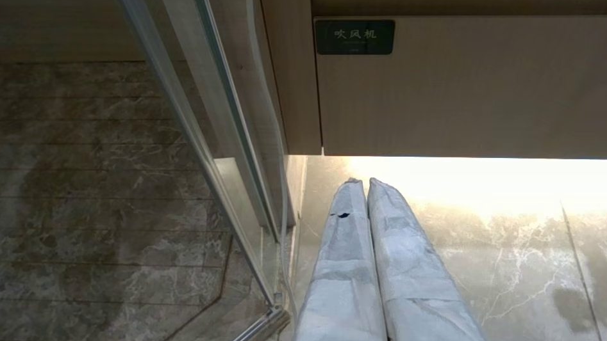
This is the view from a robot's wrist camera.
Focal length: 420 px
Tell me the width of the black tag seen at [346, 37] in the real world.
44 millimeters.

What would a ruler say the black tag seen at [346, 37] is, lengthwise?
101 millimeters.

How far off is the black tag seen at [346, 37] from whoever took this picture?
550 millimeters.

